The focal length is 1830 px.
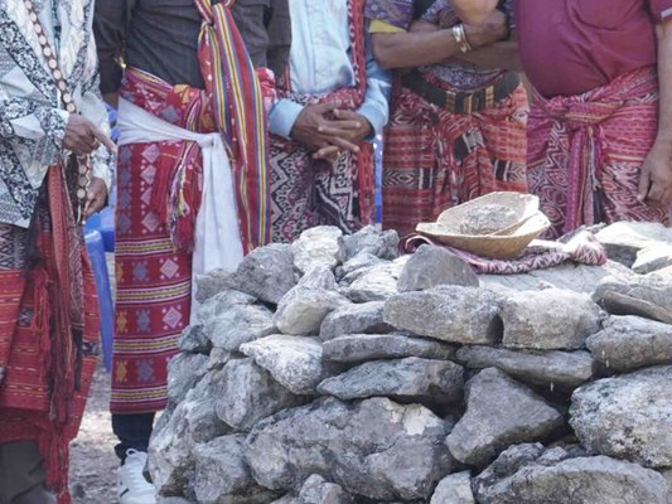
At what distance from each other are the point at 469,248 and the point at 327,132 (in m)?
0.86

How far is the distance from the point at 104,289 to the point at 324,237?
2.15 metres

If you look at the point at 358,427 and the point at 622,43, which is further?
the point at 622,43

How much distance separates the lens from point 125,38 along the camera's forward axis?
4.97 meters

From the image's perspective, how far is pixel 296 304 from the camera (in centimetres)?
421

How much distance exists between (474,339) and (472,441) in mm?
233

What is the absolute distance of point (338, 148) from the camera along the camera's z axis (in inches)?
201

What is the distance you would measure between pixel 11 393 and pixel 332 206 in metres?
1.08

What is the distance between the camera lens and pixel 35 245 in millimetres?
4733

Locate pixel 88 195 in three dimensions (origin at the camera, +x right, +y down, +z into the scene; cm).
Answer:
(-66, -15, 486)

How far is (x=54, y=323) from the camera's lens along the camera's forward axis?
478 cm

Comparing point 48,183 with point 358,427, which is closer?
point 358,427

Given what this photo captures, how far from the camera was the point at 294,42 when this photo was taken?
5184 millimetres

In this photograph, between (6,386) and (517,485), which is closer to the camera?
(517,485)

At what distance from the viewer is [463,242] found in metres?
4.31

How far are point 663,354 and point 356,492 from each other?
27.2 inches

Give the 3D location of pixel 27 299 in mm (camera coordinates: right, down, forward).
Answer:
(-808, 126, 4766)

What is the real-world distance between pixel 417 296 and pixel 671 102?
4.68 feet

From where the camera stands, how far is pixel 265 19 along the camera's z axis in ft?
16.6

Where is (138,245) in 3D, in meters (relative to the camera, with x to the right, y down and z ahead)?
(-0.54, -0.02, 4.96)

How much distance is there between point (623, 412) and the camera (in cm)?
375
